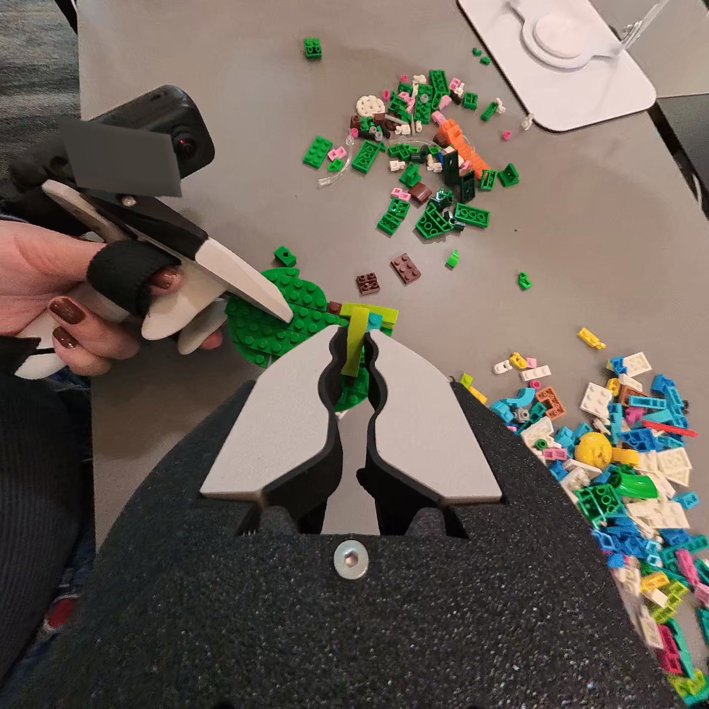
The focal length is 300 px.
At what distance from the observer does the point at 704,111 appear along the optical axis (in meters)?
0.35

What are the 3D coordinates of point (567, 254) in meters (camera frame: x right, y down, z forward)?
(0.200, -0.094, 0.280)

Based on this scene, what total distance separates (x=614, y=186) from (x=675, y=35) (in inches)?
10.94

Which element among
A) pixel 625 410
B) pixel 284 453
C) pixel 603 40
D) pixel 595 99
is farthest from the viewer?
pixel 603 40

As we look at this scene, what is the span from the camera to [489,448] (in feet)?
0.24

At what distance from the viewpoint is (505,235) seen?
27.9 centimetres

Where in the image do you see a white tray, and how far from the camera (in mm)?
(518,76), 326 mm

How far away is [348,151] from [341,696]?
1.127 ft

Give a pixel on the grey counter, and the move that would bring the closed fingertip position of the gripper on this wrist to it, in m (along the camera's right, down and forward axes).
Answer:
(249, 115), offset (-0.101, -0.218, 0.141)

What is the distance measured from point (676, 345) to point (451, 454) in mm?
331

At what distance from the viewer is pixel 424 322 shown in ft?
0.82

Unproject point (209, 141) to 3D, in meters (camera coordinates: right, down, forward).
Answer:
(-0.103, -0.151, 0.211)

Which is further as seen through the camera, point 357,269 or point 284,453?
point 357,269

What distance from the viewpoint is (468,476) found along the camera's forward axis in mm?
67

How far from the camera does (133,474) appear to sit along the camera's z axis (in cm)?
20.2

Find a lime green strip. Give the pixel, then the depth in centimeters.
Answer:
(355, 345), 14.1 centimeters

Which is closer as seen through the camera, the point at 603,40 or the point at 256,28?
the point at 256,28

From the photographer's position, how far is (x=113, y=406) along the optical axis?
0.21 metres

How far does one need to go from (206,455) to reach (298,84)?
1.229 feet

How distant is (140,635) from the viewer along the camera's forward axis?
0.04m
